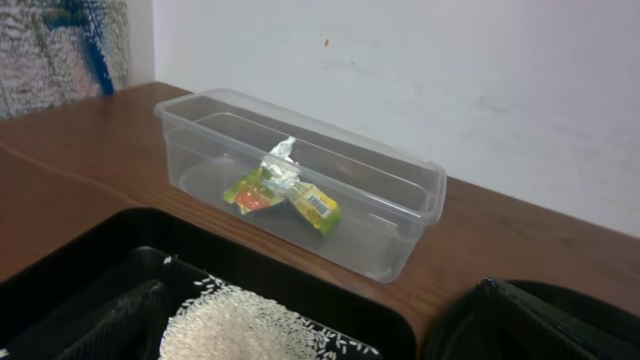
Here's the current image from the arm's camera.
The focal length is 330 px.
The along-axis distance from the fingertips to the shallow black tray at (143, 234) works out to 0.175 m.
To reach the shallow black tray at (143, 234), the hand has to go left.
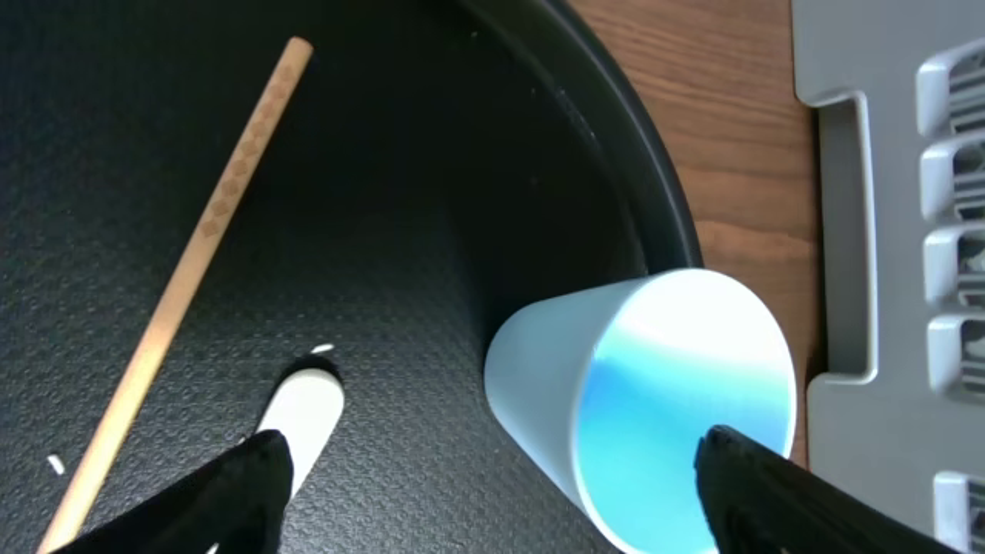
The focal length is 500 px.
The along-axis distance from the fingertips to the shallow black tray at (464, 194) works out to 0.120 m.
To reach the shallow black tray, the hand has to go left.
